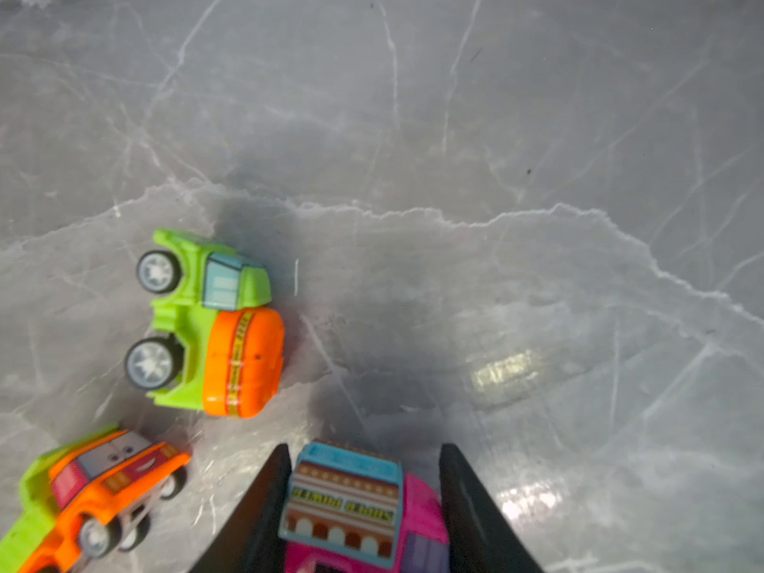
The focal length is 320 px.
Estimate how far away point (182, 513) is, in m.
0.115
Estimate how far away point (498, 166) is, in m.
0.104
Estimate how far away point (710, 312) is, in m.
0.099
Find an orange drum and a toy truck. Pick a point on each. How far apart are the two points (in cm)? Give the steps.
Orange drum: pixel (246, 335), depth ≈ 8.8 cm
Toy truck: pixel (90, 490), depth ≈ 9.0 cm
Difference in the image plane ≈ 6.0 cm
Depth difference = 9.0 - 8.8 = 0.2 cm
Straight-line distance = √(difference in the image plane² + depth difference²) = √(6.0² + 0.2²) = 6.0 cm
